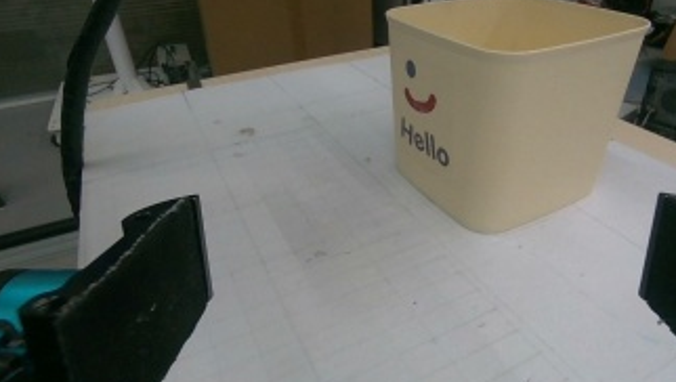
### Work out how far the spot at (242, 28) is from the camera's viewpoint. (in inches)
80.2 inches

### Between the spot at (7, 30) and the spot at (376, 351), which is at greater depth?
The spot at (7, 30)

### Give me the depth of the spot at (630, 183). (in inches)
15.4 inches

### Judging from the image, how far is the spot at (494, 317) from the spot at (630, 183)? (in inches)
8.7 inches

### Need to know the nearer one: the spot at (494, 317) or the spot at (502, 40).
The spot at (494, 317)

### Please compute the straight-line distance between the spot at (7, 30) and the spot at (376, 351). (in inches)
101.6 inches

